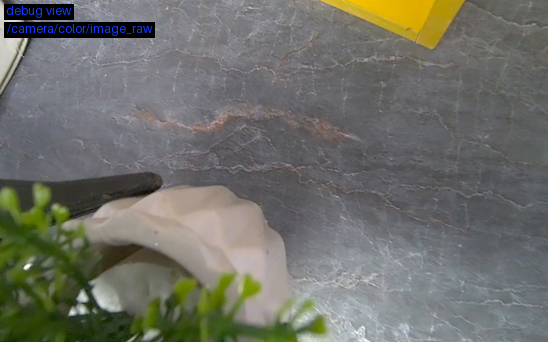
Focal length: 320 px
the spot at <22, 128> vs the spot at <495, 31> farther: spot at <22, 128>
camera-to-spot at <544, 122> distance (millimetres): 191
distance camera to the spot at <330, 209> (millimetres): 211
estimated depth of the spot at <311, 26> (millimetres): 219
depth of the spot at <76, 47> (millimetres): 259
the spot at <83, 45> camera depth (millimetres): 257
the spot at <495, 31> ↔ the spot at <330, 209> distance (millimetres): 139
